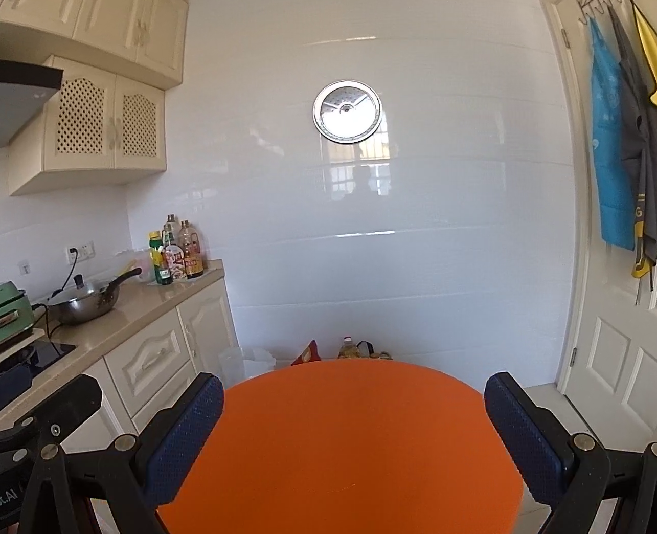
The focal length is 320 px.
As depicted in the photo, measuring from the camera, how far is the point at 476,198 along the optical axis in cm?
120.8

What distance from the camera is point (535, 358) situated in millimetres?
1318

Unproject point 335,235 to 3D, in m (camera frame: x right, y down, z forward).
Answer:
(0.029, -0.135, 1.329)

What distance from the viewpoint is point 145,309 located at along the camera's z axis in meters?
0.928

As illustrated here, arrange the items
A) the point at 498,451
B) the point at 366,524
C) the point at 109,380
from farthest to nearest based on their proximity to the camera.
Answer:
the point at 109,380 > the point at 498,451 > the point at 366,524

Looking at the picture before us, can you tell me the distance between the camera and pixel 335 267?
1.359 metres

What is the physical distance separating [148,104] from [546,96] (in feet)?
6.089

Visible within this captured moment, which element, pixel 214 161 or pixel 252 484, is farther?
pixel 214 161

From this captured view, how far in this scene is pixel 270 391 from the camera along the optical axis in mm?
579

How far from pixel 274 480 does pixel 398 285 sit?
3.518 feet

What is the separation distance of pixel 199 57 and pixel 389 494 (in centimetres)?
177.7

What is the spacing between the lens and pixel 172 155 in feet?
4.427

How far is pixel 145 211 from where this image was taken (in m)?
1.428

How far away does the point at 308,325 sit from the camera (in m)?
1.437

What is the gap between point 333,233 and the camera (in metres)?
1.329

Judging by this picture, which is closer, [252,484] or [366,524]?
[366,524]

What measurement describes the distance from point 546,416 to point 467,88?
4.671ft

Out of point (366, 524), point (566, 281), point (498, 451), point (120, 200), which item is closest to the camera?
point (366, 524)

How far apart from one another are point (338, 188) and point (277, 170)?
0.277 metres

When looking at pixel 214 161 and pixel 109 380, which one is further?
pixel 214 161

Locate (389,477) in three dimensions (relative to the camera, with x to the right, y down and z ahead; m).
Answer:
(0.077, 0.280, 0.345)

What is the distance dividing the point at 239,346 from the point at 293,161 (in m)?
0.921

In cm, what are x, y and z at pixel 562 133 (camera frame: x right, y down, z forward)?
(105.5, -64.2, 105.9)
